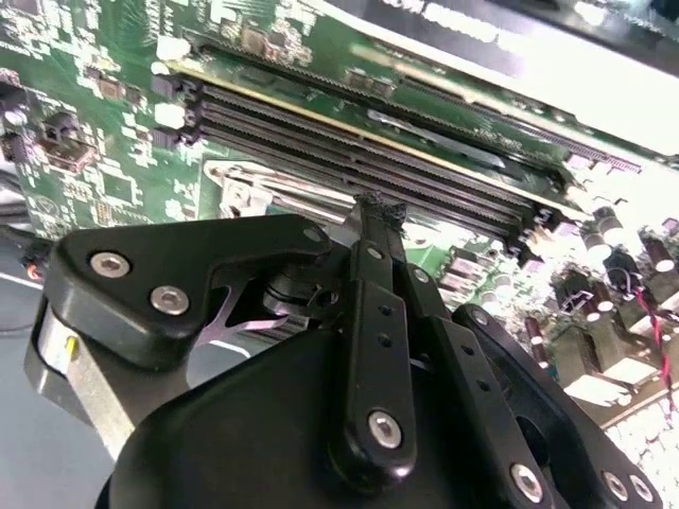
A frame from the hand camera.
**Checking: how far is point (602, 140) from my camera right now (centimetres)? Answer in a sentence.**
In this image, the depth of point (602, 140) is roughly 13.5 centimetres.

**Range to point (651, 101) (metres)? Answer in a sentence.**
Relative to the camera, point (651, 101) sits at a depth of 0.071 metres.

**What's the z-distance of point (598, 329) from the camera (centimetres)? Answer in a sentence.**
Point (598, 329) is at a depth of 19.8 centimetres.

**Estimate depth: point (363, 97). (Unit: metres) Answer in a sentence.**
Point (363, 97) lies at roughly 0.146 metres from the camera.

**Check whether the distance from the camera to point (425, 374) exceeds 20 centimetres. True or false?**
false

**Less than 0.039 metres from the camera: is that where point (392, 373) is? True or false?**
false

